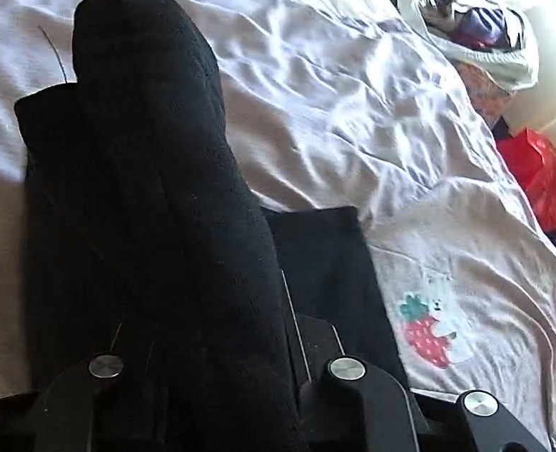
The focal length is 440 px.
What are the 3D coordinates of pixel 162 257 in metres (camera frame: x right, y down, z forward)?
(-0.023, 0.007, 0.087)

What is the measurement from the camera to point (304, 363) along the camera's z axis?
8.3cm

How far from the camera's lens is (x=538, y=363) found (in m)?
0.414

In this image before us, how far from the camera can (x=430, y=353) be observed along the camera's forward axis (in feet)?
1.137

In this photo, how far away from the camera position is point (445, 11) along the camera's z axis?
1.282m

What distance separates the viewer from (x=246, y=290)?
8.6 centimetres

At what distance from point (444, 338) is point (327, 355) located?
1.047 feet

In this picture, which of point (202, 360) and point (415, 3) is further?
point (415, 3)

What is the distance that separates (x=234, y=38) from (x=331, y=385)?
404 mm

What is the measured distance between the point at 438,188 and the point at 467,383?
191 millimetres

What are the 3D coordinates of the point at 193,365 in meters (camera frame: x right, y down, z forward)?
(-0.015, 0.026, 0.078)

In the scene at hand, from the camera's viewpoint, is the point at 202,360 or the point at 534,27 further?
the point at 534,27

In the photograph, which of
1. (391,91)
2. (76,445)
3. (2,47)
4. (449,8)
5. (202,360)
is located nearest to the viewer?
(76,445)

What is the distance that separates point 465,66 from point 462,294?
45.96 inches

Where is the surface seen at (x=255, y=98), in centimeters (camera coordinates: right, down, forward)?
(-1.7, -10.5, 35.3)

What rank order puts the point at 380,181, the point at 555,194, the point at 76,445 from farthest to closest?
the point at 555,194 → the point at 380,181 → the point at 76,445

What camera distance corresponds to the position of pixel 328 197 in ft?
1.202

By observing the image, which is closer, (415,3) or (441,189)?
(441,189)

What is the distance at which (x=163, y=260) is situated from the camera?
0.087 metres

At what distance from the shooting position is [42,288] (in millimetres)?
212

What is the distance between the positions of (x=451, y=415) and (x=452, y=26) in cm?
150.5

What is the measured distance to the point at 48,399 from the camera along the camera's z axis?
6.6cm

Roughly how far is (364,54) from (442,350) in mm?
356
